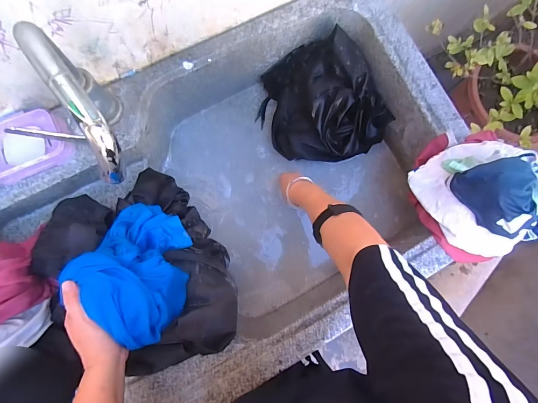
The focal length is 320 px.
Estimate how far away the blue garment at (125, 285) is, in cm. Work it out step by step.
Endpoints: (91, 320), (184, 227)
Physical size ≈ 17.7 cm
Size in the image = √((184 - 91)² + (320 - 227)²) = 132 px
Distance = focal length × physical size / size in the image = 320 × 17.7 / 132 = 42.9 cm
